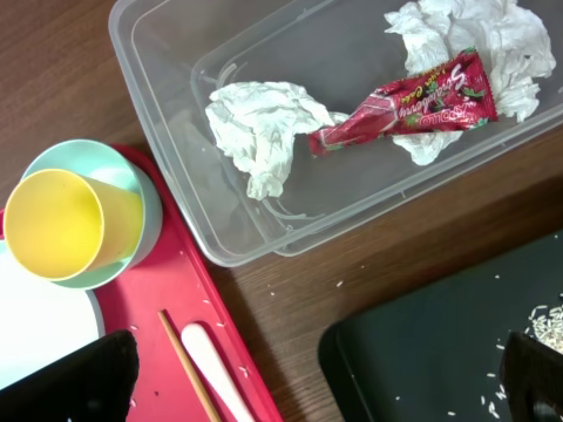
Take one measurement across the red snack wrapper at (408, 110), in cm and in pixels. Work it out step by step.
Physical size ≈ 13.5 cm
Edge pixels: (309, 145), (488, 82)
Apparent size = √((488 - 309)² + (145 - 82)²) = 190 px
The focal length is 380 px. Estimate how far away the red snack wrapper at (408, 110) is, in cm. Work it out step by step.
Distance from the camera = focal length · physical size / apparent size = 380 · 13.5 / 190 = 27.0 cm
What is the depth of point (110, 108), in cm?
34.9
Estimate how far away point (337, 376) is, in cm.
30.0
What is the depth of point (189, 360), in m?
0.325
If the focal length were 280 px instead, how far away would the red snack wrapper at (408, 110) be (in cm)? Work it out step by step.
Distance from the camera = focal length · physical size / apparent size = 280 · 13.5 / 190 = 19.9 cm
